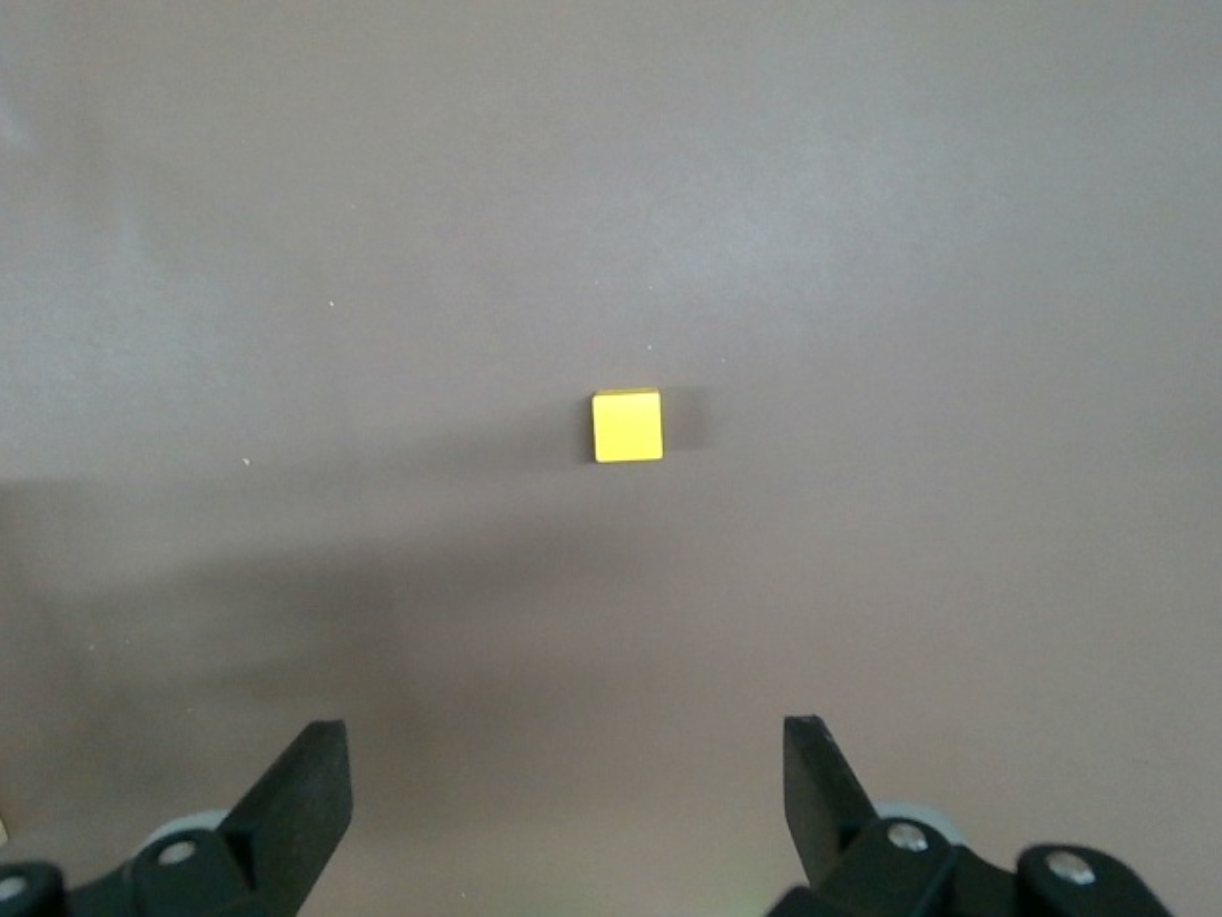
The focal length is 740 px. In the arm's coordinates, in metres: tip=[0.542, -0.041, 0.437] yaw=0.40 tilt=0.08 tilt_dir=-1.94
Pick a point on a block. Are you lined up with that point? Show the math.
Block: at (625, 411)
Spot straight below the gripper: (624, 451)
Offset right in the image ~ 0.001 m
Offset up in the image ~ 0.030 m
Image right, in the arm's axes = (cos(yaw), sin(yaw)) = (cos(0.40), sin(0.40)) = (0.921, 0.389)
Image up, in the arm's axes = (-sin(yaw), cos(yaw)) = (-0.389, 0.921)
Move = offset right * image right + offset up * image up = 0.001 * (0.921, 0.389) + 0.030 * (-0.389, 0.921) = (-0.011, 0.028) m
Target = tip + move = (0.542, -0.041) + (-0.011, 0.028) = (0.531, -0.013) m
Distance to move = sqrt((-0.011)**2 + 0.028**2) = 0.030 m
Lined up (within 0.02 m)? 0.030 >= 0.02, so no
